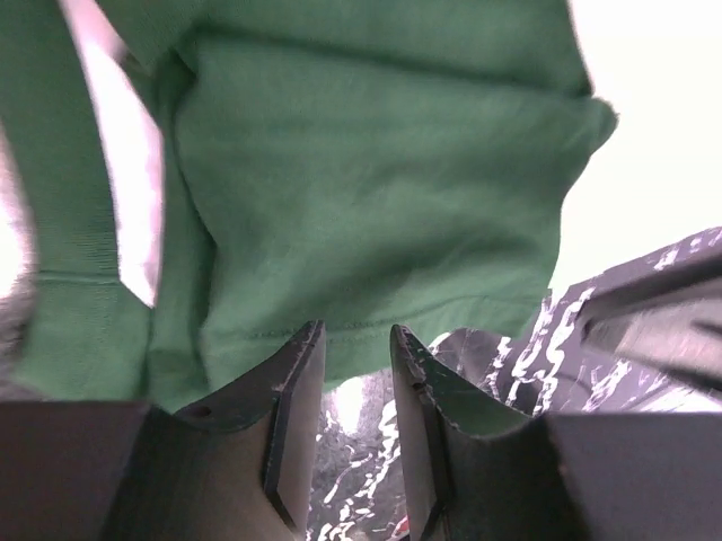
is it lined up with the dark green cloth near (375, 157) within 4.7 cm or not
Yes or no?
yes
From the fingertips, how far forward (along the gripper axis) is the dark green cloth near (375, 157)? Roughly is fine. Tell me briefly.
6 cm forward.
